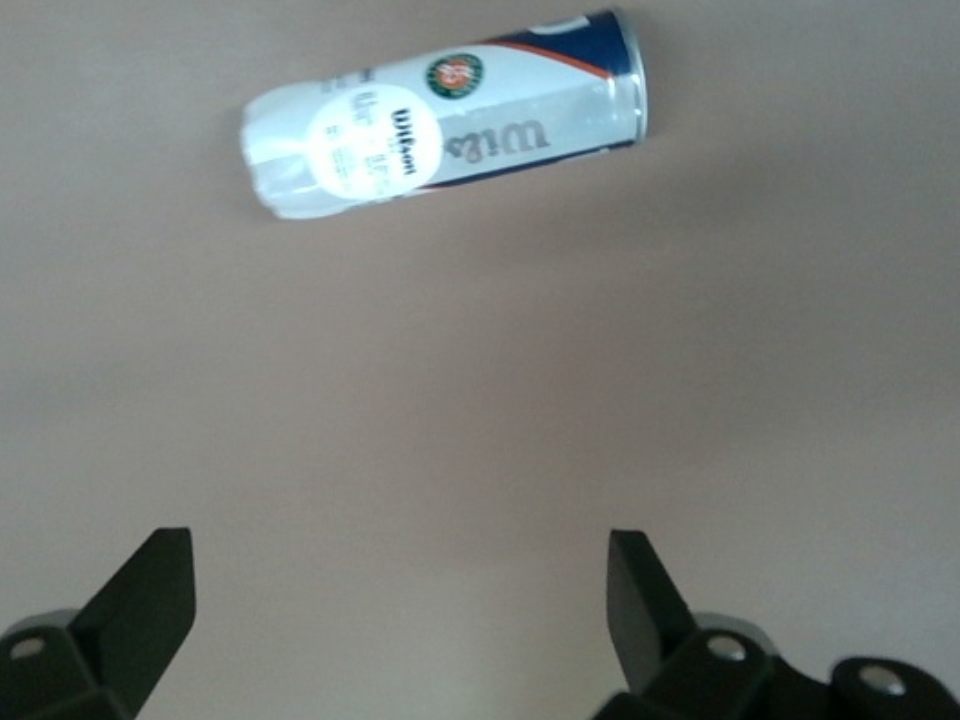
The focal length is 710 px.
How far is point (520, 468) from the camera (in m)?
0.51
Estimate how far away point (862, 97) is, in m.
0.43
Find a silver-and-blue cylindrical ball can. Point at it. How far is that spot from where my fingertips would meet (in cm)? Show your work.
Where the fingertips would meet: at (401, 570), depth: about 16.4 cm
Silver-and-blue cylindrical ball can: at (444, 122), depth: about 36.2 cm
Forward = object depth - fingertip depth = 36.2 - 16.4 = 19.8 cm
Right of the fingertips: about 1.0 cm
Down from the fingertips: about -15.5 cm
Straight-line distance = sqrt(forward^2 + right^2 + down^2) = sqrt(19.8^2 + 1.0^2 + (-15.5)^2) = 25.2 cm
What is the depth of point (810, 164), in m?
0.44
